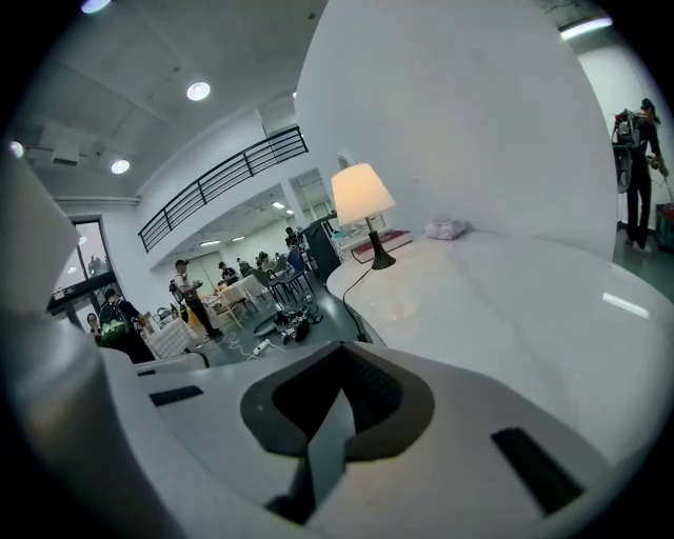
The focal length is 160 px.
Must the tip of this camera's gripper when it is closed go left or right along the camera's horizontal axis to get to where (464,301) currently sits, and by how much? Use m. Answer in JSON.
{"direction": "right", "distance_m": 0.244}

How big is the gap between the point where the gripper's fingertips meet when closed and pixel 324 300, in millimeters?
2214

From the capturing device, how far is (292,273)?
2.749 metres

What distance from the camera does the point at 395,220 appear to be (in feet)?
3.708

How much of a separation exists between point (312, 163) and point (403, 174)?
346.5 centimetres

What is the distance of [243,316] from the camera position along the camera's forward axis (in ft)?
9.475

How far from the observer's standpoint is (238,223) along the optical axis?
4694 mm

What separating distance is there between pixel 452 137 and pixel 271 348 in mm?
2186

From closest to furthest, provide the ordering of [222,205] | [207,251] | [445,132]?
[445,132], [222,205], [207,251]

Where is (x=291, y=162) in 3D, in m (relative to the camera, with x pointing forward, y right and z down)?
(3.390, -1.194, -2.517)

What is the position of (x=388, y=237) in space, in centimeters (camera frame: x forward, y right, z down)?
(75.9, 23.5, -14.1)

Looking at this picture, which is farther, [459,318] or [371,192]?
[371,192]

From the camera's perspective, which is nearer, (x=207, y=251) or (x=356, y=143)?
(x=356, y=143)

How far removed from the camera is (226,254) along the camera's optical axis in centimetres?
492.8

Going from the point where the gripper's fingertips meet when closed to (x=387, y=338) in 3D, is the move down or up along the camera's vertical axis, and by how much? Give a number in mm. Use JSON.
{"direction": "down", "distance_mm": 76}

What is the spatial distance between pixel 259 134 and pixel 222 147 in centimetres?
109.8

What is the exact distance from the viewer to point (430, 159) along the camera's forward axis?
55.9 centimetres

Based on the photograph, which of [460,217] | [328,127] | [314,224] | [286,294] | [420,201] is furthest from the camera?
[286,294]

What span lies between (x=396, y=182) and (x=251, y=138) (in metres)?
4.553

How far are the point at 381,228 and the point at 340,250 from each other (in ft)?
1.272

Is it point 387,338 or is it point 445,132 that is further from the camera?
point 445,132

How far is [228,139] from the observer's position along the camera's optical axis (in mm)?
3105

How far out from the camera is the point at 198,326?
304.7cm

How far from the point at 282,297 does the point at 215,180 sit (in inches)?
143.68

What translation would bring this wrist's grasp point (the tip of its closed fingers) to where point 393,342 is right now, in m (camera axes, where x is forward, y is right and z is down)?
(0.142, 0.097, 0.077)

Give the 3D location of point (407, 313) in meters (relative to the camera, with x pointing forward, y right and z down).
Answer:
(0.303, 0.136, 0.096)

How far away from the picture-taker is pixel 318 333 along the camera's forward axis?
160.2 cm
